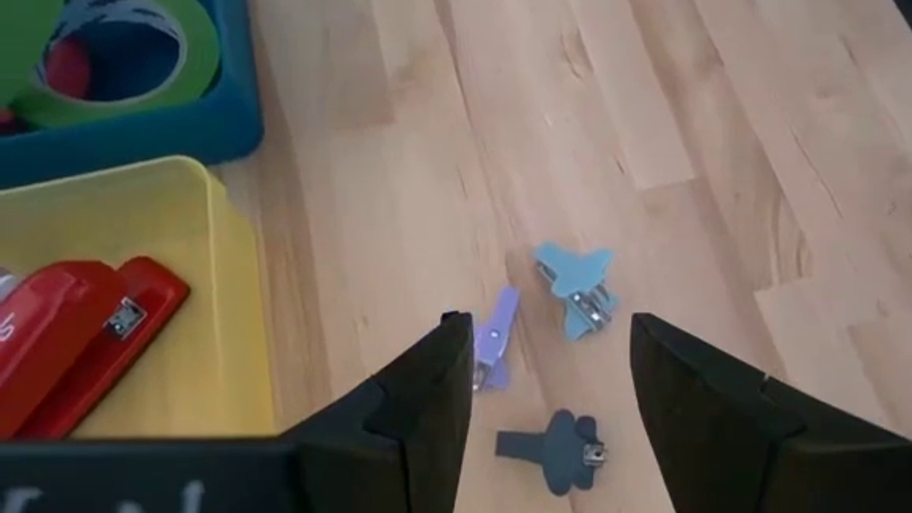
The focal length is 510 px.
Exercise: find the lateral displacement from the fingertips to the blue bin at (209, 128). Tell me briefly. From here, 17.6 centimetres left.
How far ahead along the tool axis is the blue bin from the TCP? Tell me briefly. 18.8 centimetres from the fingertips.
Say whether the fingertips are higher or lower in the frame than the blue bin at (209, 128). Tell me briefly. The fingertips are lower in the frame.
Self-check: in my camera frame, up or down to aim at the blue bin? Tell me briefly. Up, in the camera frame.
